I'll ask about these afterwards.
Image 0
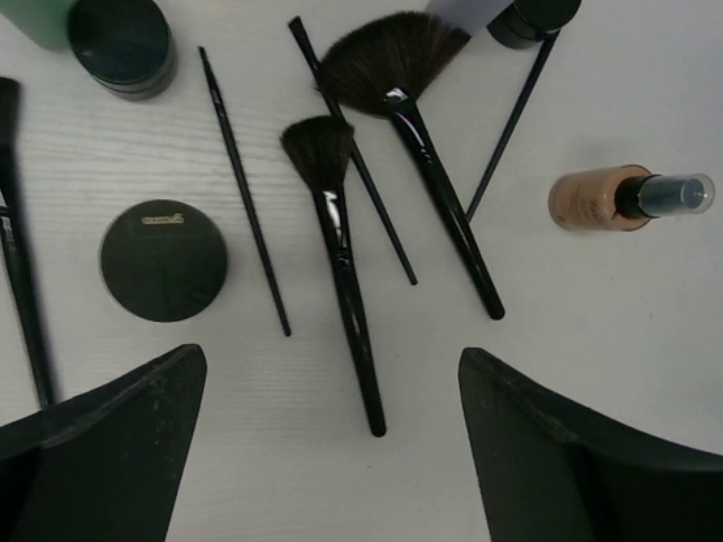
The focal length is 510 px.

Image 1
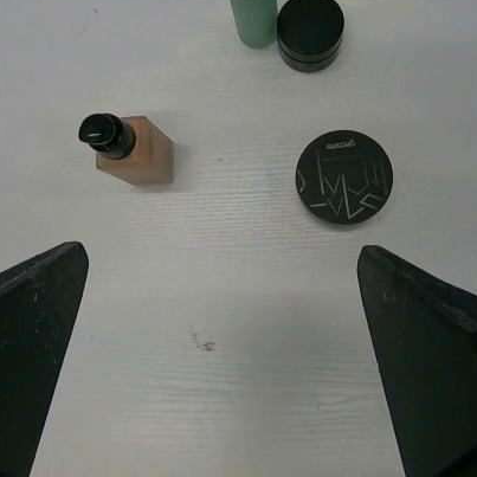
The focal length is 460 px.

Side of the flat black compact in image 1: right.
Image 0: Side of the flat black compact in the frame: left.
